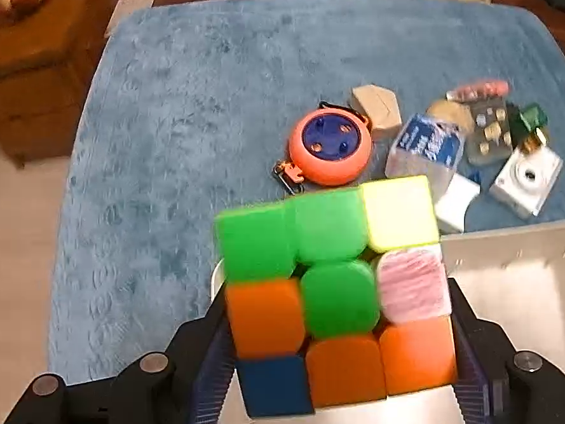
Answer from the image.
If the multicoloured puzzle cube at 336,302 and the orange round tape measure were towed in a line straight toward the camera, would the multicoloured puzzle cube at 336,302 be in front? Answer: yes
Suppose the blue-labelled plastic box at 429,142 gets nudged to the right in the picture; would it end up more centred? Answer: no
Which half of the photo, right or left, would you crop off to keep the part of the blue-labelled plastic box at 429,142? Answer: left
